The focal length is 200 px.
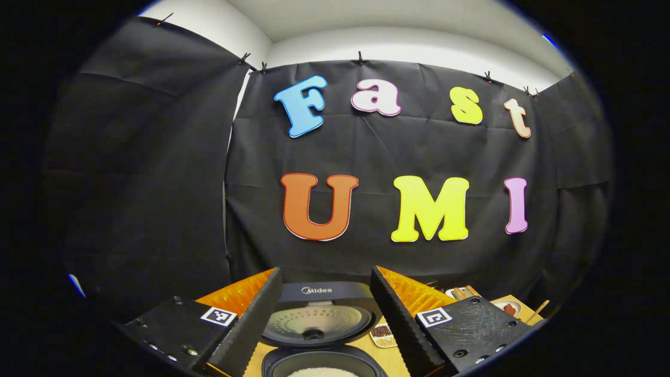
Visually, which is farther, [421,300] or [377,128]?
[377,128]

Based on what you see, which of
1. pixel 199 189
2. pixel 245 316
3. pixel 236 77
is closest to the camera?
pixel 245 316

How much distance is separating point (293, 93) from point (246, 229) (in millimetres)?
718

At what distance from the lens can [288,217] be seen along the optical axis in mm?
709

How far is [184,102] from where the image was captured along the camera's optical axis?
516 mm

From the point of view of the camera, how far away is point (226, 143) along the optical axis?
731mm

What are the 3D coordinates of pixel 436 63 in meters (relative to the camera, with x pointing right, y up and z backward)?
(0.607, 0.843, -0.779)

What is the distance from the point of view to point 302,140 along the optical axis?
2.497 ft

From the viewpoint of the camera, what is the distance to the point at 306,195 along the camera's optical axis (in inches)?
28.33

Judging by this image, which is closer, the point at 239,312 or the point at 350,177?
the point at 239,312

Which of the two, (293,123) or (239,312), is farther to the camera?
(293,123)

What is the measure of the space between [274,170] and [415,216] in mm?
591

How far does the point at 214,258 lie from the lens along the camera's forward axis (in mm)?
653

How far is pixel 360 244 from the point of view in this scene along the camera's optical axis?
674mm

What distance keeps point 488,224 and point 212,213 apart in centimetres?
114.6

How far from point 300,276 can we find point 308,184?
0.415 meters

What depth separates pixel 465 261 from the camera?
58.2 centimetres

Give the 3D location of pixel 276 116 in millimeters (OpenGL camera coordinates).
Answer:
(-268, 373, -791)

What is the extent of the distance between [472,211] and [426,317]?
2.483 feet

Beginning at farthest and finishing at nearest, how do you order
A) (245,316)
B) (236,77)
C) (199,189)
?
(236,77) > (199,189) > (245,316)

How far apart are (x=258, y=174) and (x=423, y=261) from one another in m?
0.767

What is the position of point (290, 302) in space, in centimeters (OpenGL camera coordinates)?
(-4.9, -14.3, -17.1)

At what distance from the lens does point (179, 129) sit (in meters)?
0.522
